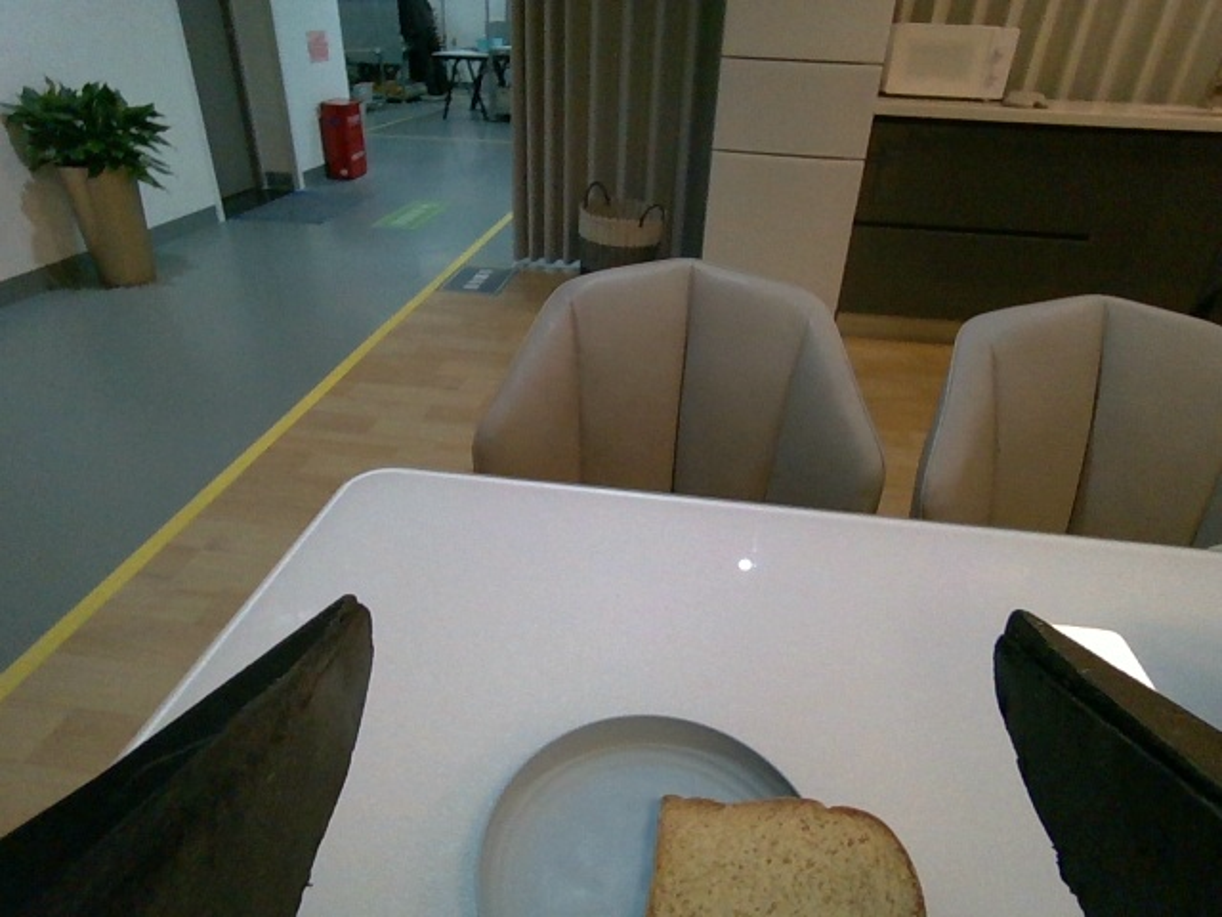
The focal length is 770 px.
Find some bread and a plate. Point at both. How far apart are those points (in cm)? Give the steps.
Bread: at (783, 858), depth ≈ 41.2 cm
Plate: at (569, 831), depth ≈ 45.5 cm
Offset across the image ≈ 11.9 cm
Depth offset = 45.5 - 41.2 = 4.3 cm
Distance = √(offset across the image² + depth offset²) = √(11.9² + 4.3²) = 12.7 cm
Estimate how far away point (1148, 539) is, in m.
0.921
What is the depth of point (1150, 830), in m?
0.074
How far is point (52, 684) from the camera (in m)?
1.488
